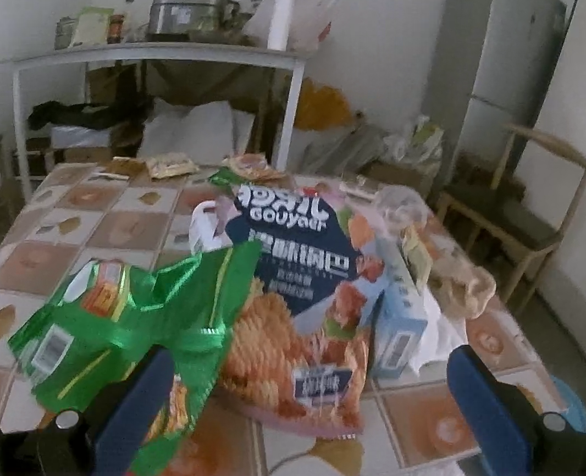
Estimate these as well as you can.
Next: the green bag located at <130, 327> or the surface at <578, 281>, which is closer to the camera?
green bag located at <130, 327>
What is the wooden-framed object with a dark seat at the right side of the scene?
A chair
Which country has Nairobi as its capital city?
Kenya
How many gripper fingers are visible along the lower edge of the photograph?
There are two gripper fingers visible.
Give me the depth of the surface at <338, 126>. [centimeters] Round it. Leave out the unit.
184
Which of these is closer to the viewer: the surface at <147, 82> or the surface at <234, 374>?
surface at <234, 374>
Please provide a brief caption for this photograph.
Assorted packages on a tiled tabletop
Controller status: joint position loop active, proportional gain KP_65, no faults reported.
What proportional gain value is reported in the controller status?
The reported proportional gain value is KP_65.
